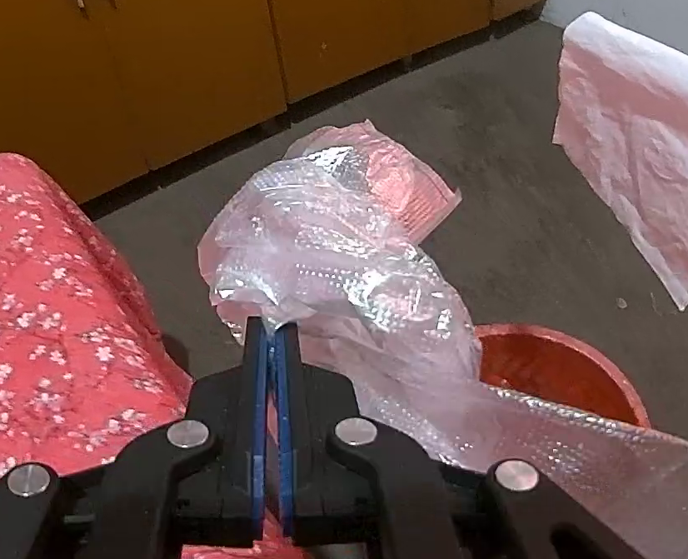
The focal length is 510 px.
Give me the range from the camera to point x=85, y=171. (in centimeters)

Looks like 100.2 cm.

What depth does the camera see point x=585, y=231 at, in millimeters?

Estimated at 972 mm.

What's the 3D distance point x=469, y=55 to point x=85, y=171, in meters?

About 1.210 m apart.

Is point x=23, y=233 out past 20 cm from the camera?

Yes.

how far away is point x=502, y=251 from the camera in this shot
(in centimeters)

Point x=502, y=251 sits about 96.1 cm away.

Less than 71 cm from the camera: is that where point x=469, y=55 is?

No.

